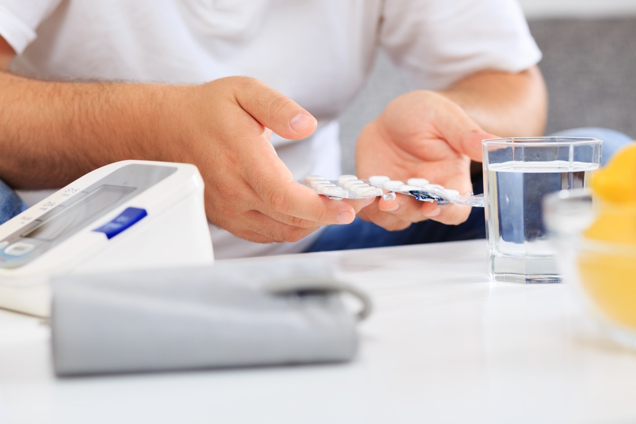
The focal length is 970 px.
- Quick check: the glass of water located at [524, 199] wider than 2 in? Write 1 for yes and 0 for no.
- 1
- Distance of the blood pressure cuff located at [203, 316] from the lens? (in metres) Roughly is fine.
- ~0.45 m
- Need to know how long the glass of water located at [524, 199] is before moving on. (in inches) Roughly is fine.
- ~4 in
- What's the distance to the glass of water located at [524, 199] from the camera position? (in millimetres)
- ~587 mm
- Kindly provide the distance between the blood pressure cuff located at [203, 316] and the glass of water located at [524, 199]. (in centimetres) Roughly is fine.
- ~23 cm
